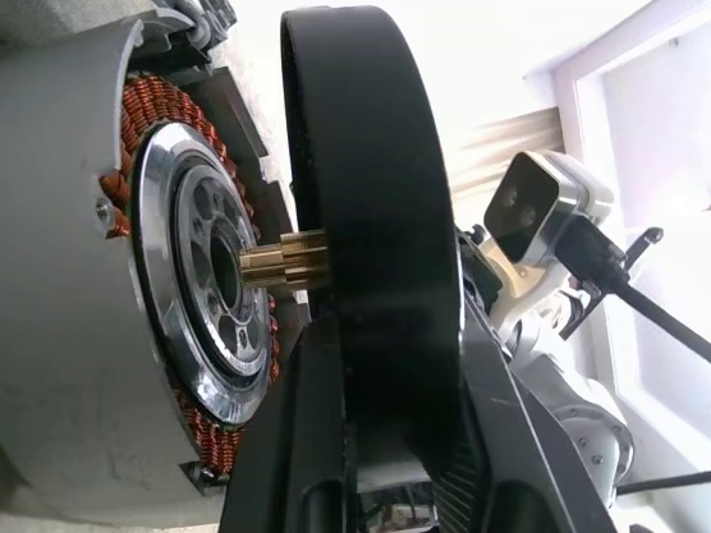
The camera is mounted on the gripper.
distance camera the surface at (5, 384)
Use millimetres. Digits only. 77
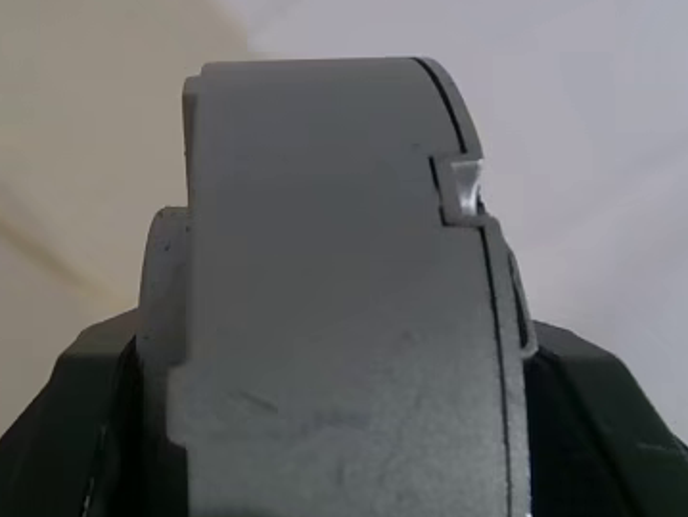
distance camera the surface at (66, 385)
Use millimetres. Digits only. 71
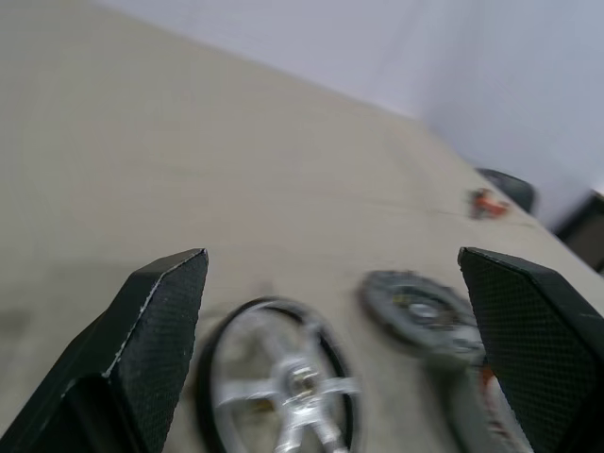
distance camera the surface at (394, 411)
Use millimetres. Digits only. 212
